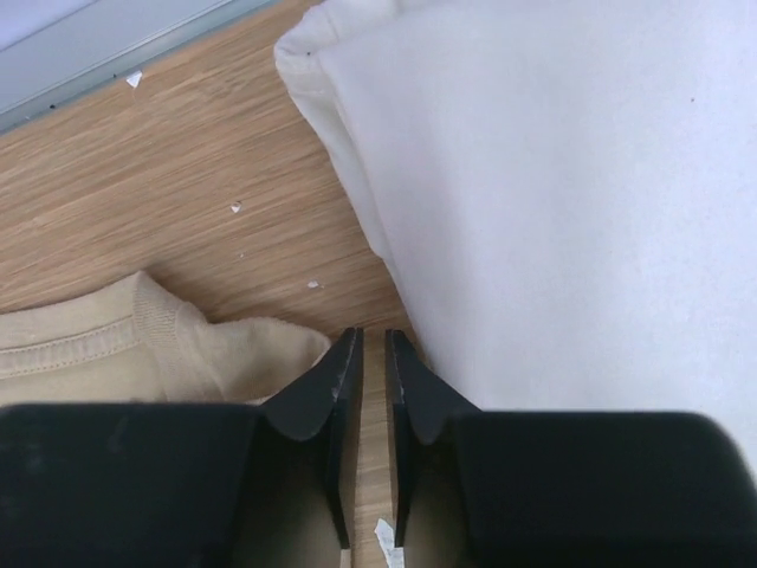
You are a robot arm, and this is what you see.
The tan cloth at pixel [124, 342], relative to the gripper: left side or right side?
It's left for the tan cloth at pixel [124, 342].

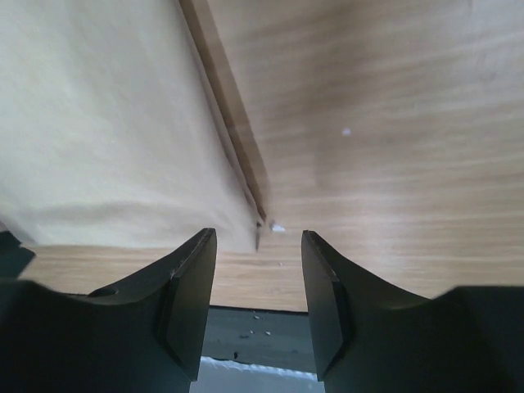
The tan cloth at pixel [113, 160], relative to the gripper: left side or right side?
It's left for the tan cloth at pixel [113, 160].

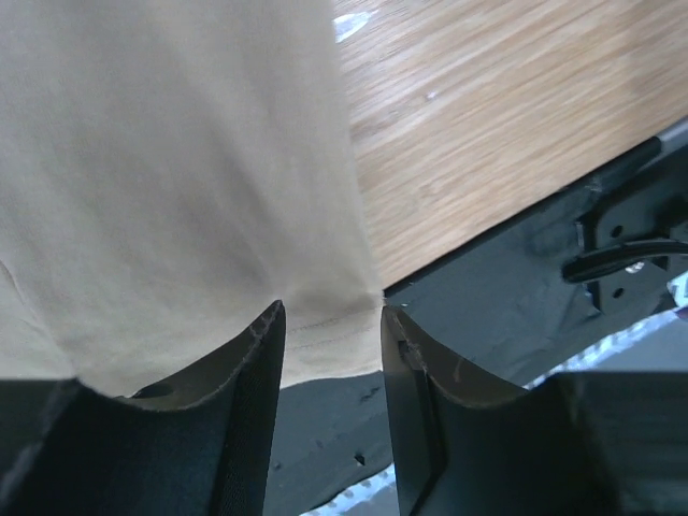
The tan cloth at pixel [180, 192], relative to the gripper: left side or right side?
It's left for the tan cloth at pixel [180, 192].

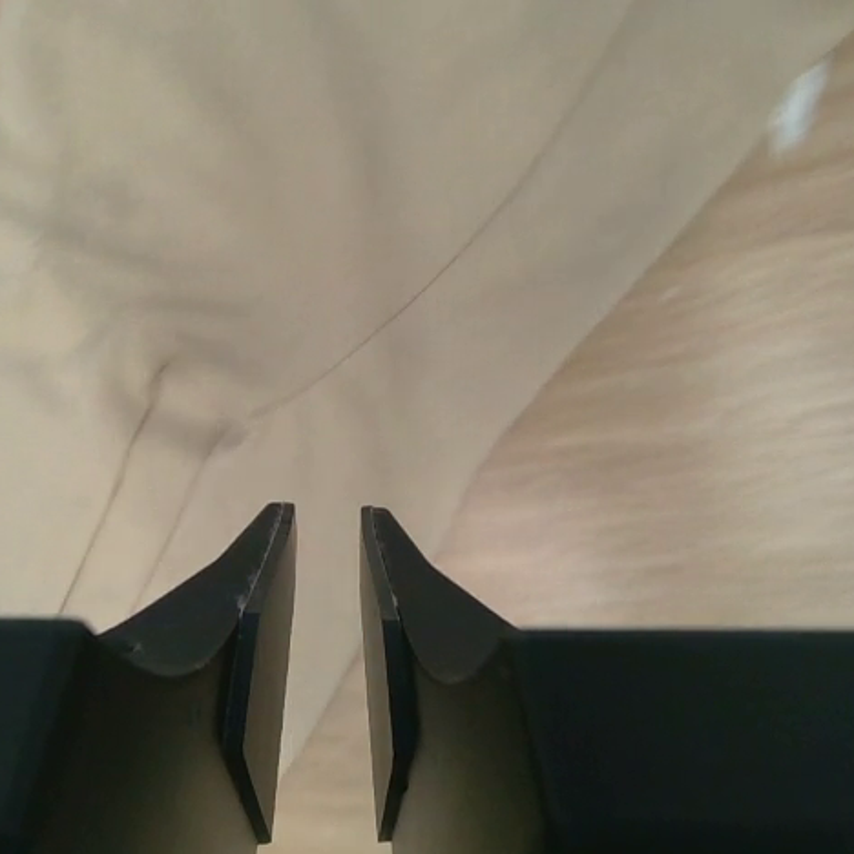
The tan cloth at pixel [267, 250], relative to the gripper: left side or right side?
It's left for the tan cloth at pixel [267, 250].

